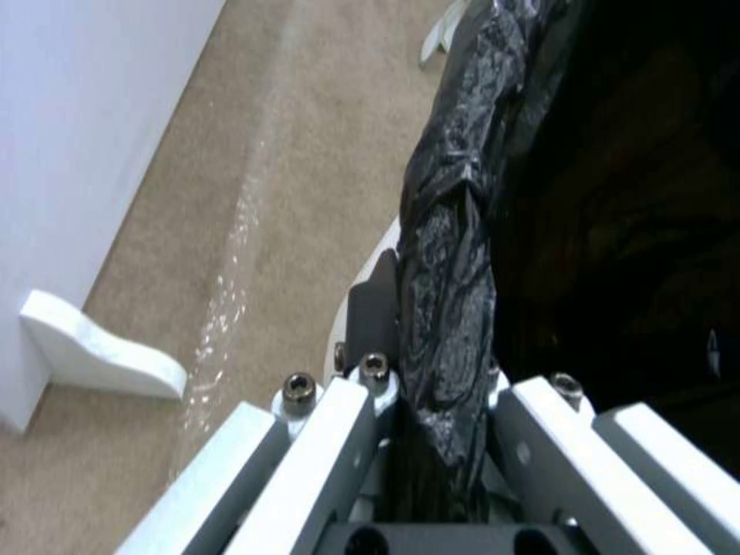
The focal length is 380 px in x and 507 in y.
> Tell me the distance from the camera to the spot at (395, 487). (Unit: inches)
I'd say 3.5 inches.
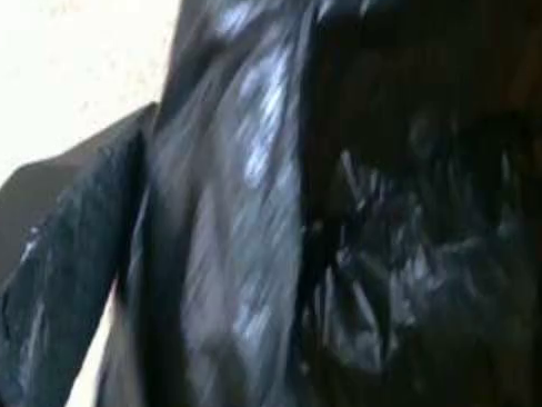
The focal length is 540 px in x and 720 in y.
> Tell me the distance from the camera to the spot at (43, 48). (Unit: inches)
I'd say 14.1 inches.
